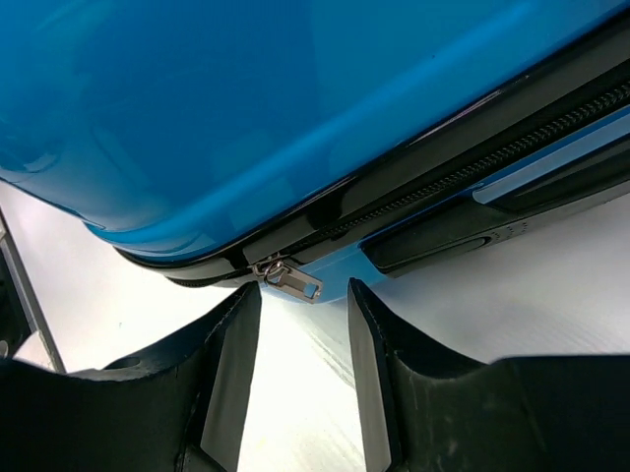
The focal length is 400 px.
left/right shift for the black recessed side handle @ [443, 245]:
5 cm right
